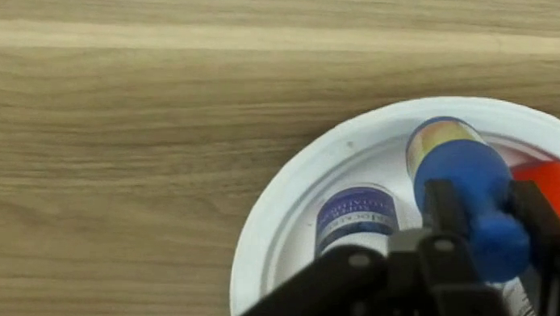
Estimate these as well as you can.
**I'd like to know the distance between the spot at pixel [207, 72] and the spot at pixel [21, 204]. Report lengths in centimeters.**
12.0 centimeters

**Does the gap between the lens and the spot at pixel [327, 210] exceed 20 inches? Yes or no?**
no

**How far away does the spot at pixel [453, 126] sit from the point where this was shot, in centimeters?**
22.1 centimeters

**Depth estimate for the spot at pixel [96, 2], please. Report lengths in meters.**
0.288 meters

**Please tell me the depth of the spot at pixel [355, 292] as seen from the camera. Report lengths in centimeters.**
11.1 centimeters

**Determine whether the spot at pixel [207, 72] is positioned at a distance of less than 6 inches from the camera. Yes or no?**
no

